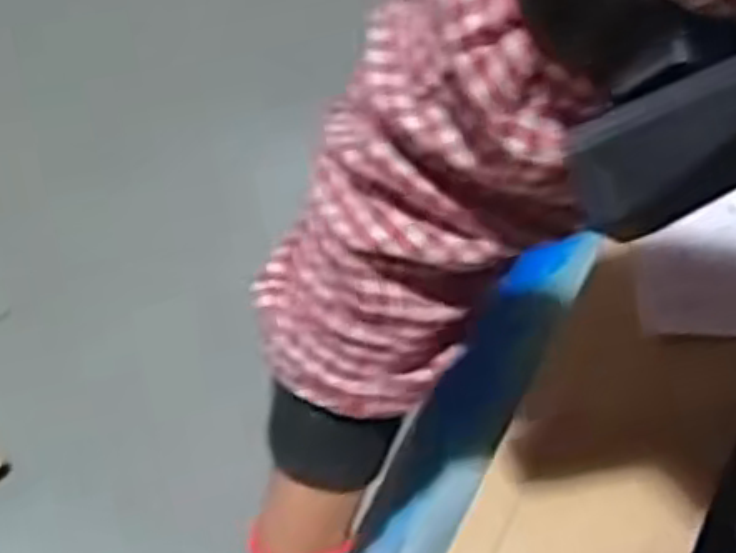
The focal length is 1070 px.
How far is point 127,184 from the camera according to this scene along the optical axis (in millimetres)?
1825

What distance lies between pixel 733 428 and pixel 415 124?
25.6 cm

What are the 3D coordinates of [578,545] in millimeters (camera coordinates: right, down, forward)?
(98, 125, 488)

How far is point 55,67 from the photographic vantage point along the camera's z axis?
6.212ft

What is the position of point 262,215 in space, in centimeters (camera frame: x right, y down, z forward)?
(-17.9, -10.1, 182.3)

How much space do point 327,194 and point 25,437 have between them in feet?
3.999

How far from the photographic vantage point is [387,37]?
376 mm

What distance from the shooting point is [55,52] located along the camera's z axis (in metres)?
1.903

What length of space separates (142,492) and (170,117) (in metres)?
0.685

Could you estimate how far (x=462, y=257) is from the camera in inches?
15.02

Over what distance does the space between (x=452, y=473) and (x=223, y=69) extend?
1.436m

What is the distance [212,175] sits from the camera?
1844 mm

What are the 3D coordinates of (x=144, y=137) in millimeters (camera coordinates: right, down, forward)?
(-384, -237, 1856)

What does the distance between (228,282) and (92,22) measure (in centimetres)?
54.4

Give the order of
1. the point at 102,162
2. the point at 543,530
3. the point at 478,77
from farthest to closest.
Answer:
1. the point at 102,162
2. the point at 543,530
3. the point at 478,77

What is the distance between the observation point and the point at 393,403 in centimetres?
42.9

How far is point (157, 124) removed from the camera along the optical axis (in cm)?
186.5

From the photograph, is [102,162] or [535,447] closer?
[535,447]

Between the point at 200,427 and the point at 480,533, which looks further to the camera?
the point at 200,427

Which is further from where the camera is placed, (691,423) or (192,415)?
(192,415)

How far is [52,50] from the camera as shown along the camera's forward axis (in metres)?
1.898

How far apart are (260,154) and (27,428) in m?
0.635

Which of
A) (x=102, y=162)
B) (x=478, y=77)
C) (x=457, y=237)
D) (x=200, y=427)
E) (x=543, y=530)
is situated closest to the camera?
(x=478, y=77)
